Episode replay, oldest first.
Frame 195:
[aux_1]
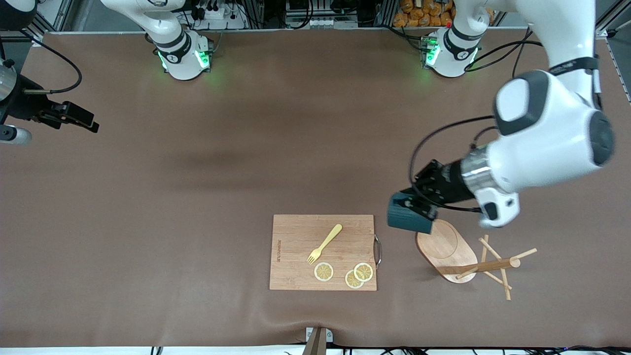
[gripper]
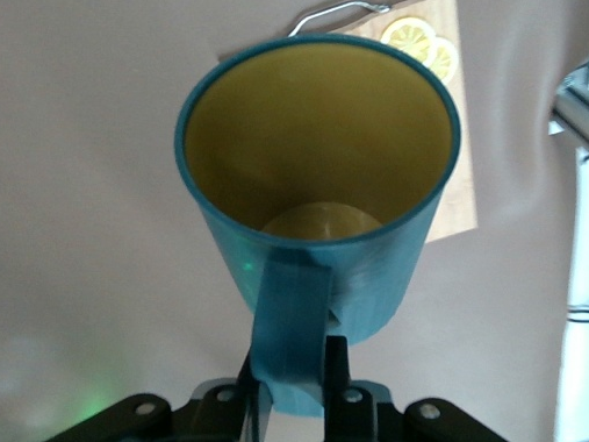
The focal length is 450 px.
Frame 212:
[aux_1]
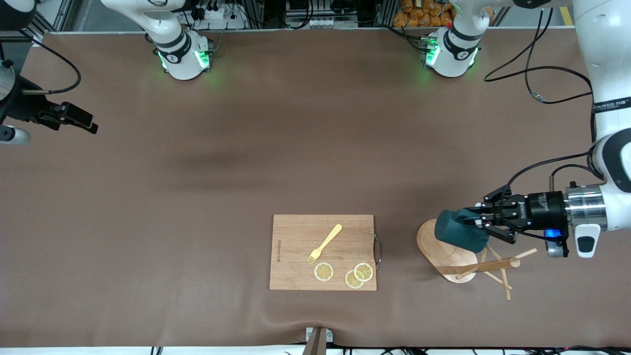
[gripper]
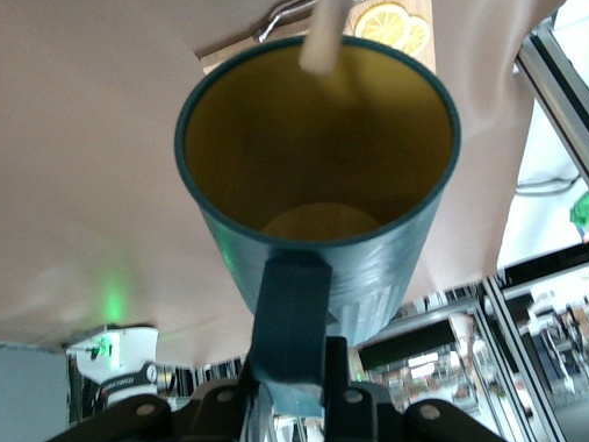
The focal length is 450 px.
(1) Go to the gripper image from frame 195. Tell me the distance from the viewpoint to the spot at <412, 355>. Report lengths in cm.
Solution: I'd say 84.5 cm.
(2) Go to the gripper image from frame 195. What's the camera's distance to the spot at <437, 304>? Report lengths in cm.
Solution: It's about 74.9 cm away.
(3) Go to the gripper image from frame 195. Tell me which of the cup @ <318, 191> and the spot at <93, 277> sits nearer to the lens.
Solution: Closer: the cup @ <318, 191>
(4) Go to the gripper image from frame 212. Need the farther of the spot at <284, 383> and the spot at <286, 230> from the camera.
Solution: Probably the spot at <286, 230>.
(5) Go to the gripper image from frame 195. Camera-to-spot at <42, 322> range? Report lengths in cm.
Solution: 69.2 cm or so.
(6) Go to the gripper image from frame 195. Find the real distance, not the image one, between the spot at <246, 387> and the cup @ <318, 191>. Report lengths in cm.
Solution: Straight line: 10.7 cm.
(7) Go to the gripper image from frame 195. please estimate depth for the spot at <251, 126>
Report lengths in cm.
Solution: It's about 16.7 cm away.
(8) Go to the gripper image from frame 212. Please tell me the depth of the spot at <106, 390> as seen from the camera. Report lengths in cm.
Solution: Around 110.8 cm.
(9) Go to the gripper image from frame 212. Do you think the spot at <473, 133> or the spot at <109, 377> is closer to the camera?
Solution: The spot at <473, 133> is closest.
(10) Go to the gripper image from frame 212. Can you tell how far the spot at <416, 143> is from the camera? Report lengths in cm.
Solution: It's roughly 15.5 cm from the lens.
